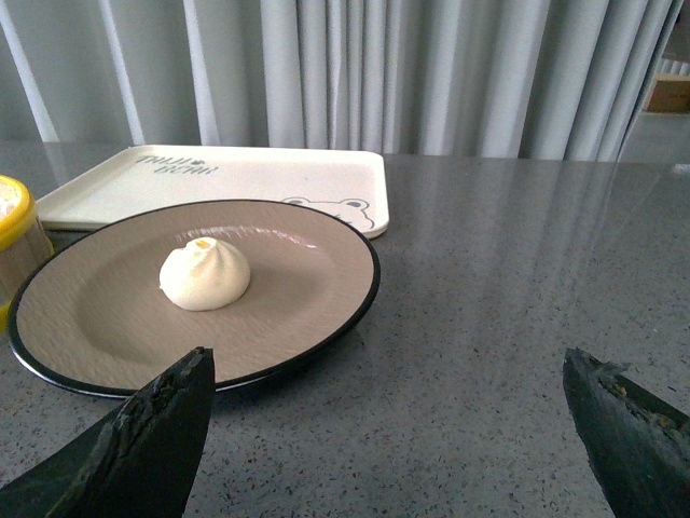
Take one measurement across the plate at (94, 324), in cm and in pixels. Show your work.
Actual span ≈ 21.3 cm
Edge pixels: (9, 309), (377, 284)
Apparent span = √((377 - 9)² + (309 - 284)²) = 369 px
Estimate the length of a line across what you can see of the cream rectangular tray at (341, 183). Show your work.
Actual span ≈ 38.7 cm
Edge pixels: (63, 186), (386, 194)
Apparent span = √((386 - 63)² + (194 - 186)²) = 323 px
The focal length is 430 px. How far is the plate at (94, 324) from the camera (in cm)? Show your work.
Distance from the camera = focal length × actual span / apparent span = 430 × 21.3 / 369 = 24.8 cm
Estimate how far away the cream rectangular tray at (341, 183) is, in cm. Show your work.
Distance from the camera = focal length × actual span / apparent span = 430 × 38.7 / 323 = 51.5 cm
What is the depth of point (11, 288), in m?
0.31
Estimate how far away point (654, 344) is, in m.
0.30
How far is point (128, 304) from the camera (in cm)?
29.1
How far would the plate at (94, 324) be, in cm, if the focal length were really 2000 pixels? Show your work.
Distance from the camera = focal length × actual span / apparent span = 2000 × 21.3 / 369 = 115.4 cm
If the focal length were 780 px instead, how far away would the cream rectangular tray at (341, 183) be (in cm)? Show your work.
Distance from the camera = focal length × actual span / apparent span = 780 × 38.7 / 323 = 93.5 cm
